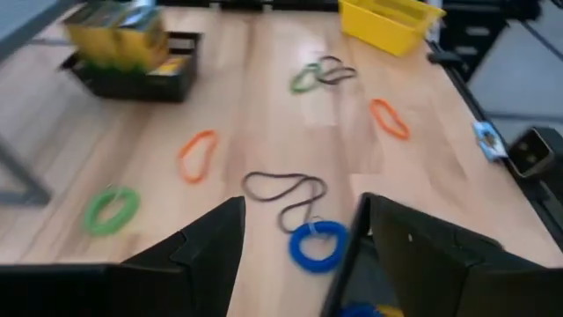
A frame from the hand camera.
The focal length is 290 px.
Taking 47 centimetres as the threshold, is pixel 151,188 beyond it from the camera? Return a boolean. false
